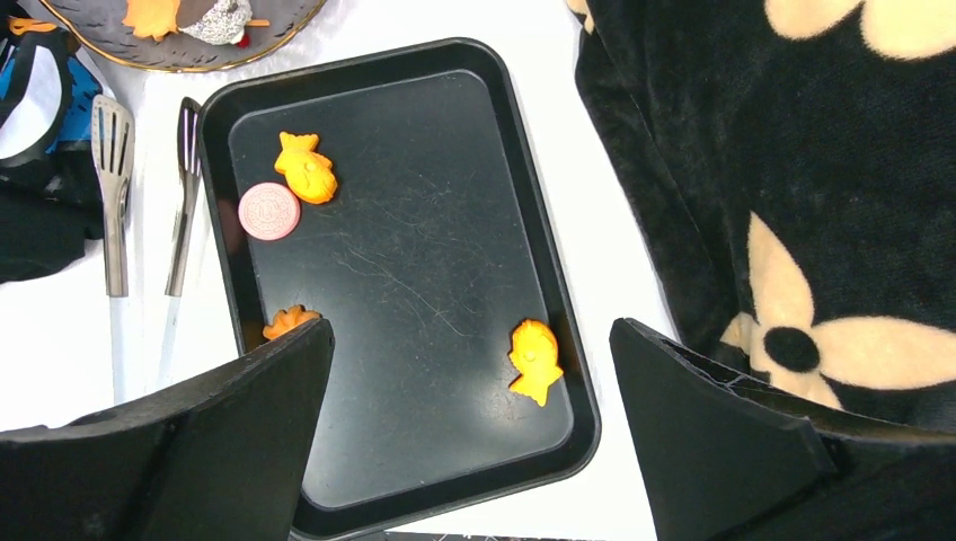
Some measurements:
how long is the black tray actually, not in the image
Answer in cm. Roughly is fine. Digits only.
34

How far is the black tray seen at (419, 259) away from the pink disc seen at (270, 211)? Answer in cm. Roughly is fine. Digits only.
12

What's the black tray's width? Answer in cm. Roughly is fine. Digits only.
24

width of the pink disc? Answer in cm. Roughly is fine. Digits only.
5

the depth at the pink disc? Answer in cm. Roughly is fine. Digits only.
37

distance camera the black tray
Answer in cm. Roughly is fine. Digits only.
38

